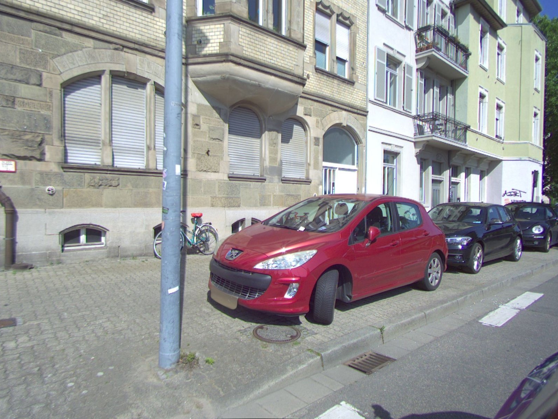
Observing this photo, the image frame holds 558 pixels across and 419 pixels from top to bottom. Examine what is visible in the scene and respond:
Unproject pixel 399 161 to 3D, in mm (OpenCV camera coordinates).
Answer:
(5014, -1949, 14767)

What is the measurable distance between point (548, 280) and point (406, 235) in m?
4.46

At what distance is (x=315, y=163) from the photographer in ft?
36.0

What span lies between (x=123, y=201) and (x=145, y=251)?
44.4 inches

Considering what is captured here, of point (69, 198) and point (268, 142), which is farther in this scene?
point (268, 142)

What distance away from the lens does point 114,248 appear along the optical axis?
6.86 m

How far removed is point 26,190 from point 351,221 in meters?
5.57

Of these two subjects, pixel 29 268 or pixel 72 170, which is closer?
pixel 29 268

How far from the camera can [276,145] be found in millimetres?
9814

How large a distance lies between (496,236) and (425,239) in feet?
11.8

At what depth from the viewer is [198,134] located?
8145 millimetres

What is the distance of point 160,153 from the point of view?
25.3ft

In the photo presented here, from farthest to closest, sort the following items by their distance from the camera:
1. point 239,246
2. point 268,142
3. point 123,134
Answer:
point 268,142 → point 123,134 → point 239,246

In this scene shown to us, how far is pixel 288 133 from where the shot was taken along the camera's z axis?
34.1 ft

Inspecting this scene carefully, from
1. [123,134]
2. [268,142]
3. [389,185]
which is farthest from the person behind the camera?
[389,185]

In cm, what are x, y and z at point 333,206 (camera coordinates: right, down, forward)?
(86, -5, 558)

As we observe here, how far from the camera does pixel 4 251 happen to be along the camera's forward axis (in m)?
5.63

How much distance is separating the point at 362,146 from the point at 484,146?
10.3m

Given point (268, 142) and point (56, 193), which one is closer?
point (56, 193)

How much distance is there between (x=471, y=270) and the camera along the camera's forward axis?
734 centimetres

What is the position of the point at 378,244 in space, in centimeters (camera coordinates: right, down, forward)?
(129, 44, 459)

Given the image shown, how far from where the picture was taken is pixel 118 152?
708cm

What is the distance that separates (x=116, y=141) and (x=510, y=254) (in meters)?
9.73
